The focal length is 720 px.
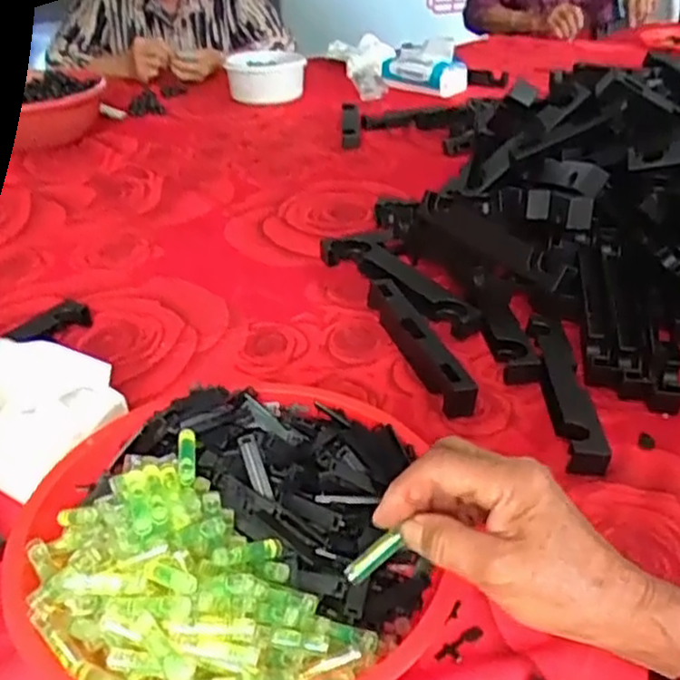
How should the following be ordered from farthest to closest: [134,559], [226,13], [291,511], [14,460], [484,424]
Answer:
[226,13]
[484,424]
[14,460]
[291,511]
[134,559]

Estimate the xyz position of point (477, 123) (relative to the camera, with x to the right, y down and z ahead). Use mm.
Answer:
(222, -350, 1169)

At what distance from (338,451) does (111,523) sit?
0.460 feet

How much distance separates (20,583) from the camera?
378 millimetres

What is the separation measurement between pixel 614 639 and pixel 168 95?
1.469 m

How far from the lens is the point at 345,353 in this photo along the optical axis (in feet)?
2.207

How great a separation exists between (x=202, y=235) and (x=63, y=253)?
0.169m

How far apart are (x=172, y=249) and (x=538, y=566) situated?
0.689m

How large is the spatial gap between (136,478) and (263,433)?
0.079 metres

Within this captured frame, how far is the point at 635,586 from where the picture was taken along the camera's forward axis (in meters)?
0.314

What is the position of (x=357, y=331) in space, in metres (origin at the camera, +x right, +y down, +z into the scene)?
(0.017, -0.008, 0.698)

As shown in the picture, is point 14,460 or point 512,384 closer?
point 14,460

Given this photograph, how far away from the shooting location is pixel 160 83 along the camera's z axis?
1.554 meters

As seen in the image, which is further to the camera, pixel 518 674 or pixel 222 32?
pixel 222 32

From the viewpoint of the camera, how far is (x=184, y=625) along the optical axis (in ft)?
1.133

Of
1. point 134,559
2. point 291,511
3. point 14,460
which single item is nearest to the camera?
point 134,559

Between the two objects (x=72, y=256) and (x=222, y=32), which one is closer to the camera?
(x=72, y=256)

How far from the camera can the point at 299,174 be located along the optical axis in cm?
114.0

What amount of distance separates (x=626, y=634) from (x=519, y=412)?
0.326 meters

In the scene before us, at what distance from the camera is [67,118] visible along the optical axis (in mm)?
1245

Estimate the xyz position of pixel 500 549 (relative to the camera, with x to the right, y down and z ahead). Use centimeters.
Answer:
(7.1, 9.3, 32.0)

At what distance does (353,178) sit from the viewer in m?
1.098

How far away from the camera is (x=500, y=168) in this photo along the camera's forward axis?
910 millimetres
